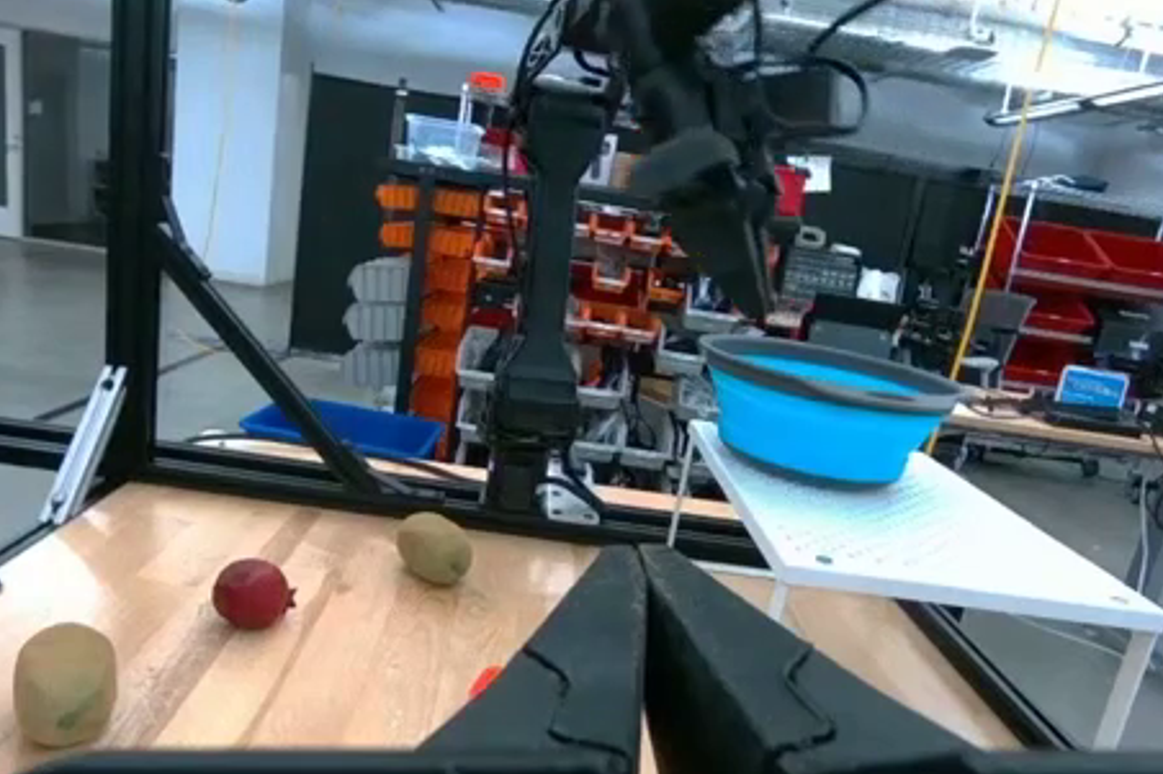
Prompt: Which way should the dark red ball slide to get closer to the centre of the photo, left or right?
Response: right

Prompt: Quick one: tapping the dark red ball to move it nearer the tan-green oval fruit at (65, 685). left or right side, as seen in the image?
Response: right

